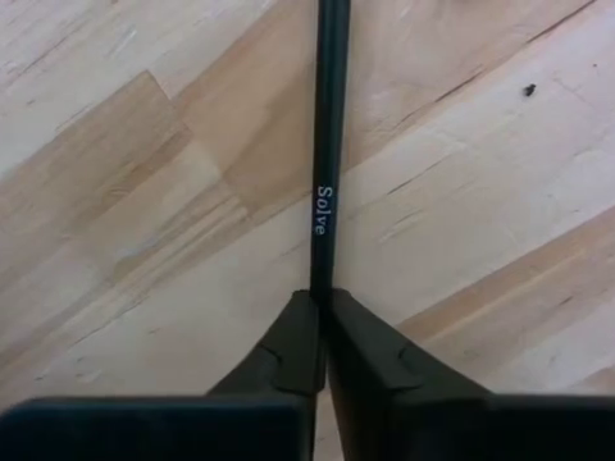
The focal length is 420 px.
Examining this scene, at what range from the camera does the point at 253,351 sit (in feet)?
0.23

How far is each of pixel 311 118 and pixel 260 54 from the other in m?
0.02

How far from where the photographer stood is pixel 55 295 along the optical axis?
0.10 m

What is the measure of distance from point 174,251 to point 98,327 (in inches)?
1.28

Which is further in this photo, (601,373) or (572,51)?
(601,373)

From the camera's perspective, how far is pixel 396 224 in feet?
0.33

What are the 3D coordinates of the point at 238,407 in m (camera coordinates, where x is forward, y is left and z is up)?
(0.034, 0.006, -0.015)

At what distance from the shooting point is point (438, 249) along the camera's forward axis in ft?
0.34

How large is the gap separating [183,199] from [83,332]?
0.160 feet

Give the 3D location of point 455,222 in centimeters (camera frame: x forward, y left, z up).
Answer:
(10.2, -3.5, 0.2)

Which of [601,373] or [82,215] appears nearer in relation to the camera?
[82,215]

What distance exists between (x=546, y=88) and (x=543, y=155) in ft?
0.05

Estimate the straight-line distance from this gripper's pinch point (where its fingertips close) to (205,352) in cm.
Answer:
3.5

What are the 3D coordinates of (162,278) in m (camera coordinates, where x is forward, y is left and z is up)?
(0.104, 0.037, -0.012)

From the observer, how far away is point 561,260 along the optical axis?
107mm

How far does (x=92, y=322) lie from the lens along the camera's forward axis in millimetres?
108

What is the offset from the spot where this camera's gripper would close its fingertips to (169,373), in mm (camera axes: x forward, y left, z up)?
(5, 43, -20)

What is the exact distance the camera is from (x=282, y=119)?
92 millimetres

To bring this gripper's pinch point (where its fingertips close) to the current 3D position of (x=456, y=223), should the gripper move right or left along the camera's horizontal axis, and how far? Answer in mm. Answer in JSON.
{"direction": "right", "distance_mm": 32}

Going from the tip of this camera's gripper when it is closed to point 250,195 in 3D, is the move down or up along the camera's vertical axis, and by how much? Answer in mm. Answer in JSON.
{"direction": "up", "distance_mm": 29}

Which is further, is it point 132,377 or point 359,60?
point 132,377

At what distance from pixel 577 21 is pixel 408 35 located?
3.4 cm

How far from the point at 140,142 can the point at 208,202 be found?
2.0cm

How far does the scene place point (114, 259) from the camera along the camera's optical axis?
10.2 cm

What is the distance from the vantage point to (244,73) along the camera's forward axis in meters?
0.09
